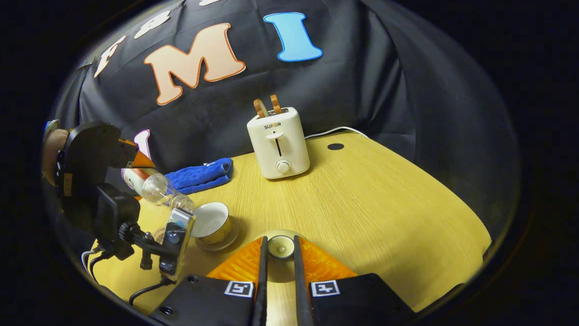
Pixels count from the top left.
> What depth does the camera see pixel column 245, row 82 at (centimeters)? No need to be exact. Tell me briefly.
In this image, the depth of pixel column 245, row 82 is roughly 50 cm.
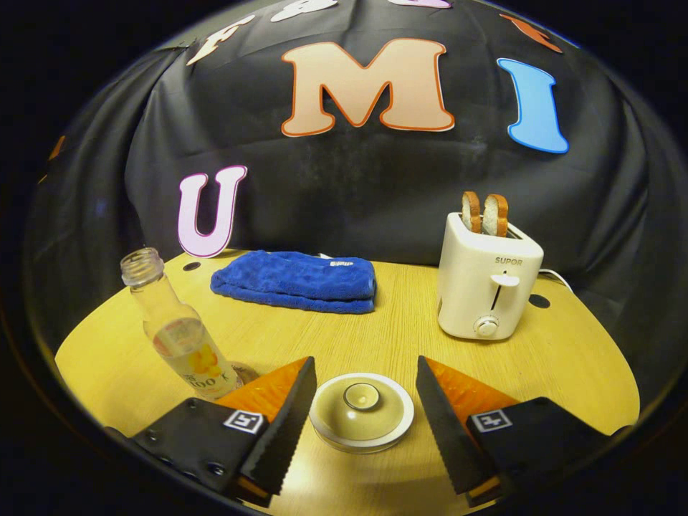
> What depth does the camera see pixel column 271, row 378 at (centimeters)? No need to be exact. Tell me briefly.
In this image, the depth of pixel column 271, row 378 is roughly 11 cm.
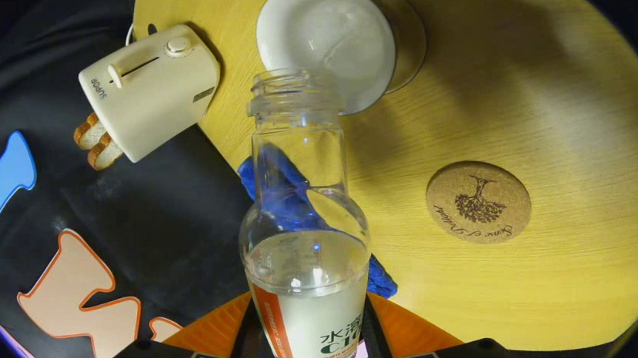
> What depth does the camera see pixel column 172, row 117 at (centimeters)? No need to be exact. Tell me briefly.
In this image, the depth of pixel column 172, row 117 is roughly 27 cm.
